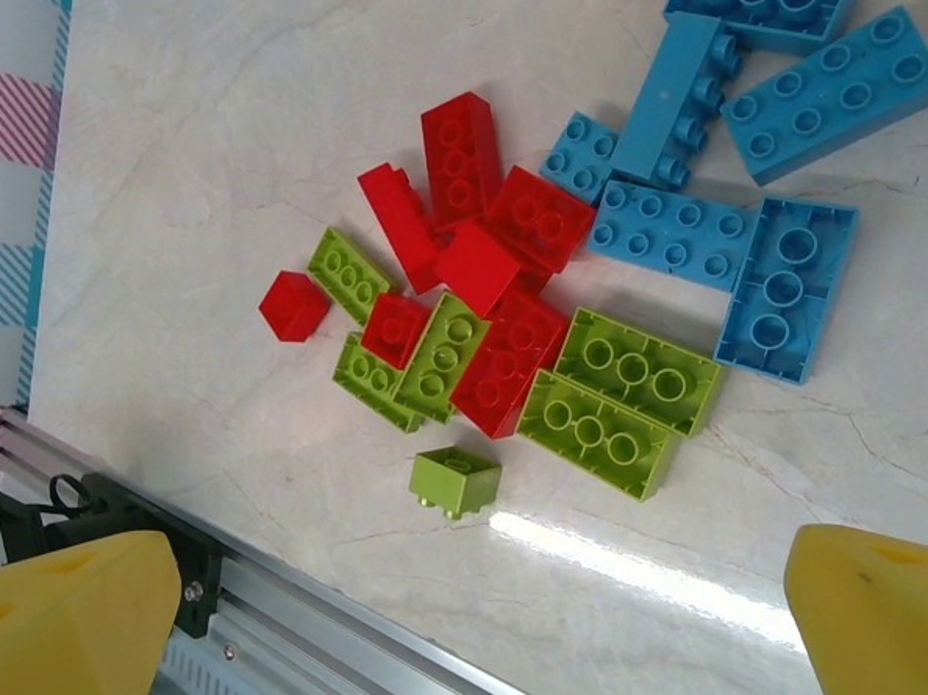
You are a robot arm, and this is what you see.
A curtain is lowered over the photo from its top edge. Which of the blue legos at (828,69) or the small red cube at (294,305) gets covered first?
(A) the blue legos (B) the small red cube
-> A
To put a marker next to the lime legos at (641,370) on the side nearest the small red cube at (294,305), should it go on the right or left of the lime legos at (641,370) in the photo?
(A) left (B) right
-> A
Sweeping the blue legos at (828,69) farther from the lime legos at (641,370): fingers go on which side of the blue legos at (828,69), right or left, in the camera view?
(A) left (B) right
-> A
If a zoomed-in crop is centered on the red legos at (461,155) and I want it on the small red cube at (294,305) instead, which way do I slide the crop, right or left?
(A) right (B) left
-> B
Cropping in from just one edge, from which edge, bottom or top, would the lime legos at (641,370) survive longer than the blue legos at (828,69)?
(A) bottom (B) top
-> B
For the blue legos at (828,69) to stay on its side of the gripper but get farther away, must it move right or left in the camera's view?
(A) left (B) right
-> B
